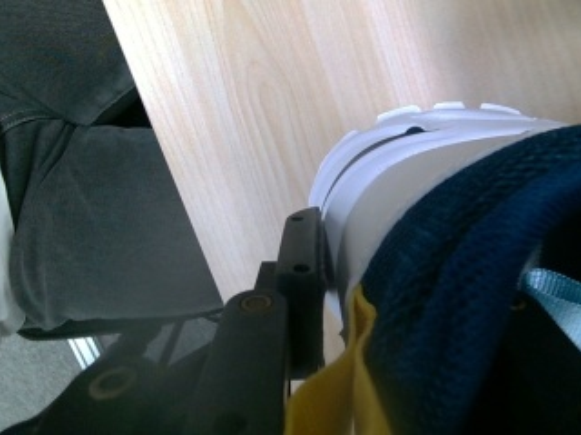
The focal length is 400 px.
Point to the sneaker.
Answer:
[411, 182]

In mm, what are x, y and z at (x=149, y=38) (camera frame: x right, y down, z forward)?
(-80, -102, 231)

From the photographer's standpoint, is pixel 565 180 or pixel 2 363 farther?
pixel 2 363

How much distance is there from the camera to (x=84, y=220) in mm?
366

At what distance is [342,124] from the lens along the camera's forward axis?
0.214 meters

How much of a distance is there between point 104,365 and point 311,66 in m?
0.185

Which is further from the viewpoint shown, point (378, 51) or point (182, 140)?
point (182, 140)

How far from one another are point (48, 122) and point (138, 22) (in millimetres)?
219

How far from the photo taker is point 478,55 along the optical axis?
0.190 metres

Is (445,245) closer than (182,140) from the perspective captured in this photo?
Yes

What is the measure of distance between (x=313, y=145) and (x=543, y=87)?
0.397 ft

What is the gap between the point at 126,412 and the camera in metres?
0.058

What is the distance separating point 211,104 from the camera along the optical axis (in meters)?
0.230

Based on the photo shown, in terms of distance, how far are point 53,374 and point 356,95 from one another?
1.346 meters

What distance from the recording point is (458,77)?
19.5cm

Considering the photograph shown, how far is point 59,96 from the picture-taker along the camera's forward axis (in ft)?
1.285

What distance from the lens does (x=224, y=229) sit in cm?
24.4

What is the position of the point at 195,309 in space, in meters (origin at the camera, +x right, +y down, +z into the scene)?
(-0.088, 0.086, 0.379)
